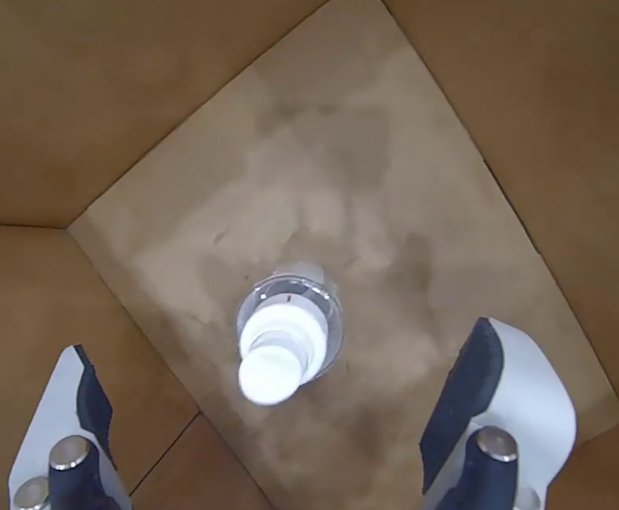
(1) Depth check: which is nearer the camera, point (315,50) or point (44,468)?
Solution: Point (44,468) is nearer the lens.
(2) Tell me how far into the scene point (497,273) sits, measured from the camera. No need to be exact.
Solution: Roughly 8 in.
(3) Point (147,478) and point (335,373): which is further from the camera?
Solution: The more distant is point (335,373).
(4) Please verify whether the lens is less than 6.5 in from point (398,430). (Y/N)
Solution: N
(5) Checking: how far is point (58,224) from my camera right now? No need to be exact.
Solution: 9 in from the camera.
